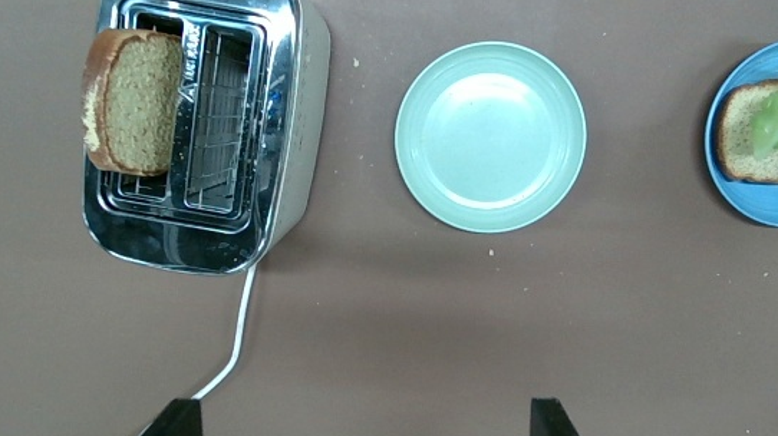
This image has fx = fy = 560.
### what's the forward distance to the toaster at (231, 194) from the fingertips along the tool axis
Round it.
The toaster at (231, 194) is 28 centimetres ahead.

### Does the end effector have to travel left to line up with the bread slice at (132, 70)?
Yes

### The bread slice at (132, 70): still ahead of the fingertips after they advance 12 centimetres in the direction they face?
Yes

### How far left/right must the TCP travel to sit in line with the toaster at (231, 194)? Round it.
13 centimetres left, roughly.

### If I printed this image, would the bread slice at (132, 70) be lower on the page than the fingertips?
No.

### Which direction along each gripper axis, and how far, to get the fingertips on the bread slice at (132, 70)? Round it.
It's 18 centimetres left, 13 centimetres up and 23 centimetres forward.

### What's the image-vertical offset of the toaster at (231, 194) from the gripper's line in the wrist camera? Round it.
4 centimetres up in the wrist view.

